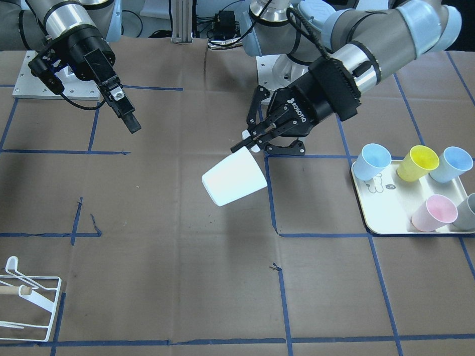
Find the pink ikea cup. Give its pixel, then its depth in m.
(438, 211), 0.874 m
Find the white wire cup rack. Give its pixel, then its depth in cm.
(32, 316), 74.5 cm
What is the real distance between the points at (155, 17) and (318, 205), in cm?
190.0
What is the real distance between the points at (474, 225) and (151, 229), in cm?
79.5
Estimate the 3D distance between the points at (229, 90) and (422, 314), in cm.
78.4
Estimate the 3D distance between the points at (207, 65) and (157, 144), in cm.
34.3
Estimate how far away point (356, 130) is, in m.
1.044
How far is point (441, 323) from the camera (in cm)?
77.6
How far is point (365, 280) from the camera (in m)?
0.823
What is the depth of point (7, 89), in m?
1.059
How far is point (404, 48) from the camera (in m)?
0.487
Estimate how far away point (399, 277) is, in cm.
83.0
